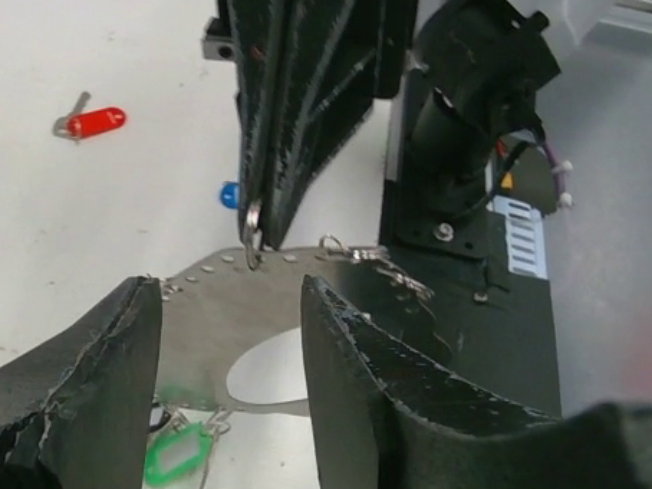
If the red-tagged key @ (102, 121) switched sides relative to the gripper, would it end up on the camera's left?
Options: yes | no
no
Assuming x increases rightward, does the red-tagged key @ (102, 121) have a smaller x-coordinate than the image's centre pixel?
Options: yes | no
yes
